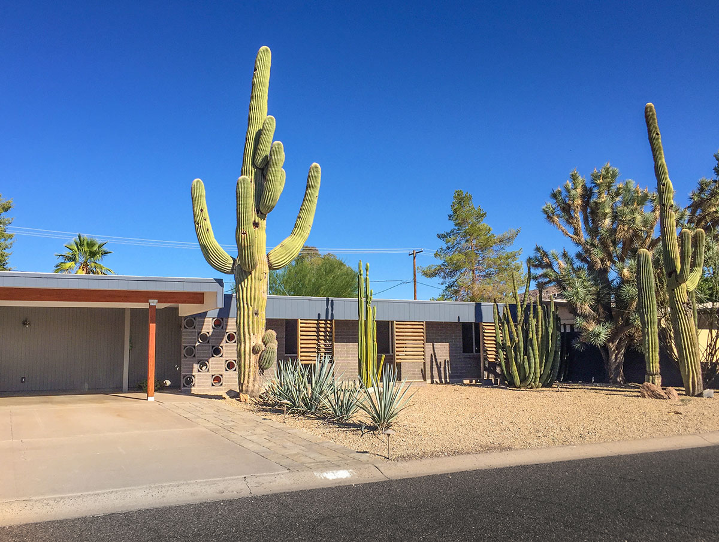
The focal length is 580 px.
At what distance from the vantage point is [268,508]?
17.7 ft

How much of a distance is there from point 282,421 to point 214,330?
7.00m

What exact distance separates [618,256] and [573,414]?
9285 millimetres

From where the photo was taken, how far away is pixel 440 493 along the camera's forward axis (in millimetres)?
5871

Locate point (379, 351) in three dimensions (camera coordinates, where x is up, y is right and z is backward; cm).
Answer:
(-304, 76, -2191)

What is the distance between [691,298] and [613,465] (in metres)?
8.75

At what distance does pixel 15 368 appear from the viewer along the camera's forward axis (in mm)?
16750

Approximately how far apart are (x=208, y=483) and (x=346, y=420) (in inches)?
161

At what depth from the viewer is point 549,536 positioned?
182 inches

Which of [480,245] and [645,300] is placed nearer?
[645,300]

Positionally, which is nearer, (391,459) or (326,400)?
(391,459)

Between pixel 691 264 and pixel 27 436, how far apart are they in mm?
15144

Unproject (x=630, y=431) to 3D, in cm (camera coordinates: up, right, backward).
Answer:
(-270, 455, -973)

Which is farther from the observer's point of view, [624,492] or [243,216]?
[243,216]

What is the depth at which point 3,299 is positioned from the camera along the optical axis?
1348 cm

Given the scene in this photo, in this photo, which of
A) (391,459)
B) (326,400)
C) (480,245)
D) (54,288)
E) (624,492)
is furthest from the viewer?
(480,245)

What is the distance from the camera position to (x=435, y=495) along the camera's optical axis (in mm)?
5797

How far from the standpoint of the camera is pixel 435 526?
484cm

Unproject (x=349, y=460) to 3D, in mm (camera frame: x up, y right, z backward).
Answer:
(-2397, -133, -7320)

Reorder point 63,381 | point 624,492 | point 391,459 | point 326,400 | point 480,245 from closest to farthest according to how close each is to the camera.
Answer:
point 624,492 < point 391,459 < point 326,400 < point 63,381 < point 480,245

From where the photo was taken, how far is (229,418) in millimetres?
10914

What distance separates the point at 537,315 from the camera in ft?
53.7

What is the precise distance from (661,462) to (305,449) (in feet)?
15.4
